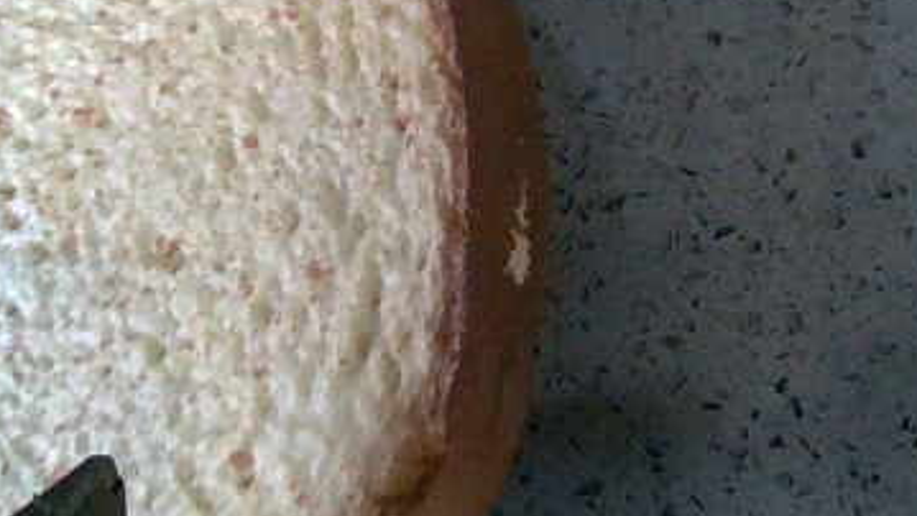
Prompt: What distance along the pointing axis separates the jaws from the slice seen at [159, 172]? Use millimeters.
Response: 47mm

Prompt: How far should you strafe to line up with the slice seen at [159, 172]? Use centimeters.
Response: left 4.8cm

